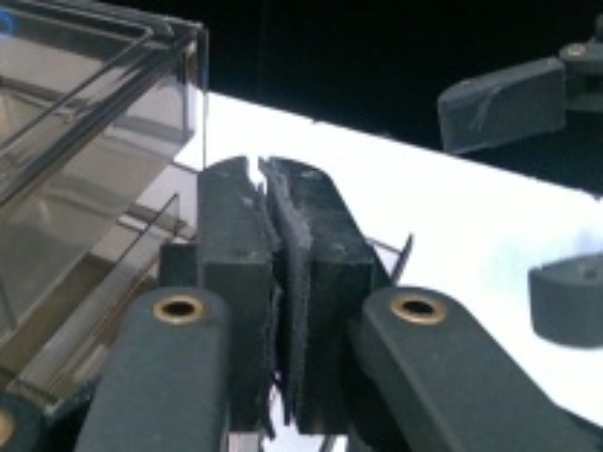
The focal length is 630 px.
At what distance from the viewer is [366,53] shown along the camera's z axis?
2.947 ft

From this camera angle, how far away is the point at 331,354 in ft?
0.269

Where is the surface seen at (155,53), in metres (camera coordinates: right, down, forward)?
(-0.035, -0.041, 0.144)

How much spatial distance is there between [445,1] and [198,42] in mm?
736

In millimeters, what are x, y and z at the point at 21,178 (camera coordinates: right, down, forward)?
(-52, -9, 109)

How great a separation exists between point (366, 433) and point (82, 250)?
0.082 m

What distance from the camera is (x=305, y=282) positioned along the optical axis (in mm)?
79

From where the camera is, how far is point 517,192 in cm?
29.3

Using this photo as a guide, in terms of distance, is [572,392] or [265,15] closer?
[572,392]

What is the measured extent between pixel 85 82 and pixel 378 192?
0.174 metres

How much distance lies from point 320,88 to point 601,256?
32.69 inches

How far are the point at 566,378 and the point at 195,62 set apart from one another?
0.159 meters

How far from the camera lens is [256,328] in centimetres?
8.0

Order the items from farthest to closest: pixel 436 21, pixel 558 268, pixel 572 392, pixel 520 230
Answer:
pixel 436 21
pixel 520 230
pixel 572 392
pixel 558 268

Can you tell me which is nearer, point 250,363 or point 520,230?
point 250,363

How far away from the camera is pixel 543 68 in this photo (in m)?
0.221

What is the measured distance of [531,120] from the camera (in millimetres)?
228

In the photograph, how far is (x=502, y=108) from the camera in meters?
0.224

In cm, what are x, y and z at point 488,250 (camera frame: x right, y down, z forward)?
(7.2, 0.9, 26.7)

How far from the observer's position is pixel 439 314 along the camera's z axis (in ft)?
0.245

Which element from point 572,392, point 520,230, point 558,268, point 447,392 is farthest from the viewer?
point 520,230

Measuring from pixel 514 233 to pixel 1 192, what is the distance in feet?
0.719
